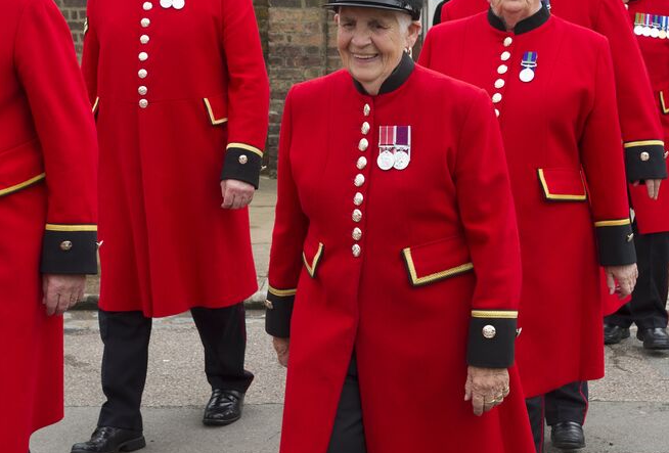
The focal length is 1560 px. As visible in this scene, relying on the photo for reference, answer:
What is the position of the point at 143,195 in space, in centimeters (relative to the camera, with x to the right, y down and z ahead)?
(-75, -12, 620)

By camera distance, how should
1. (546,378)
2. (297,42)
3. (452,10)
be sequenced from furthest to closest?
1. (297,42)
2. (452,10)
3. (546,378)

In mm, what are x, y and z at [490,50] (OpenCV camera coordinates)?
(502, -567, 4987)

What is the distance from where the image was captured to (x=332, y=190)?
402cm

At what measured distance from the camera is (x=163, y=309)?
6108 millimetres

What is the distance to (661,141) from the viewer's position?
5543 mm

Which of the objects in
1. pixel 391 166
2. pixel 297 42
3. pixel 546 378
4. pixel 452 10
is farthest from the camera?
pixel 297 42

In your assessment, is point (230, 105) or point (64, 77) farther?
point (230, 105)

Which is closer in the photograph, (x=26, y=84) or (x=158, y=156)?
(x=26, y=84)

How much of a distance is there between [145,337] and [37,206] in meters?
1.75

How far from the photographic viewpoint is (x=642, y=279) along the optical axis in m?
7.39

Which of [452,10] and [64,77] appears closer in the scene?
[64,77]

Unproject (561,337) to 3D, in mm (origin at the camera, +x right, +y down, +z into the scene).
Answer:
(718, 354, 4894)

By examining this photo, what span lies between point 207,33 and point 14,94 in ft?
5.61

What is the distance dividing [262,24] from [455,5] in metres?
6.99

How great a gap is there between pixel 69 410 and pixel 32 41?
2639 mm

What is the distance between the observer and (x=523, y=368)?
15.8 feet

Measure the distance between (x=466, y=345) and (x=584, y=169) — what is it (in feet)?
3.62

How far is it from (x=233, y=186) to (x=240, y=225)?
31cm

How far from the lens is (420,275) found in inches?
157

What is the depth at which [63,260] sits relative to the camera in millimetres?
4490

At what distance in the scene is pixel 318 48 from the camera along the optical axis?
1241 cm

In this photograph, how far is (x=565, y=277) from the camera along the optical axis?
191 inches
